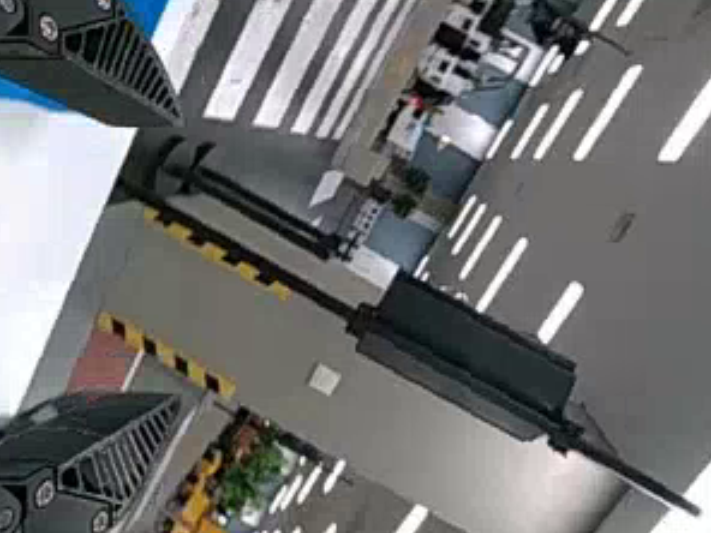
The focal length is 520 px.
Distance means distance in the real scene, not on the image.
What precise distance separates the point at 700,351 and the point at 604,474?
75.2 cm

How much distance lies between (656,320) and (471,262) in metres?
5.382

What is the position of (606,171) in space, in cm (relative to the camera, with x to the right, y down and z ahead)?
(240.3, -91.1, 489.6)

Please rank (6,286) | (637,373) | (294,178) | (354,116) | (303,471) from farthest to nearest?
(303,471)
(354,116)
(294,178)
(637,373)
(6,286)

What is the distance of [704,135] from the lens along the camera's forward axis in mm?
3475

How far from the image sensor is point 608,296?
361.6cm

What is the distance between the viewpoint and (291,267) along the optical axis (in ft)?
8.312

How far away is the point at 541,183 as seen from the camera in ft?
23.075

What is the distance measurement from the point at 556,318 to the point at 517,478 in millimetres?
2019

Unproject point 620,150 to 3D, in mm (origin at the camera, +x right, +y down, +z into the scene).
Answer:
(2513, -1106, 4831)

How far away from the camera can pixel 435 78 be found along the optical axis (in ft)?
27.161

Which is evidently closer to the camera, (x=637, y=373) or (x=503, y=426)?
(x=503, y=426)

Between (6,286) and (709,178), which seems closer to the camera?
(6,286)

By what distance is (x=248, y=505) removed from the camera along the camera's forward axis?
10255 millimetres

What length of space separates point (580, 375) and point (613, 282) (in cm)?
74.2

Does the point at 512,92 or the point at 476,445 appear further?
the point at 512,92

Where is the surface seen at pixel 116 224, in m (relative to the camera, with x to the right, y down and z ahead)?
(-1.041, -0.184, 2.279)

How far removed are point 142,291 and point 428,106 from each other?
273.77 inches

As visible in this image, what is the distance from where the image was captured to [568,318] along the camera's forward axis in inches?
159.01

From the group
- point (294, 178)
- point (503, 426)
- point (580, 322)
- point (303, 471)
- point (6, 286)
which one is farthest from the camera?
point (303, 471)

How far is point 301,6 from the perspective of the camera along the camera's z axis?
9.256ft

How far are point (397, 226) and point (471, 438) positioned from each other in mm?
9329

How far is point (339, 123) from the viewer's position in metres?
5.438
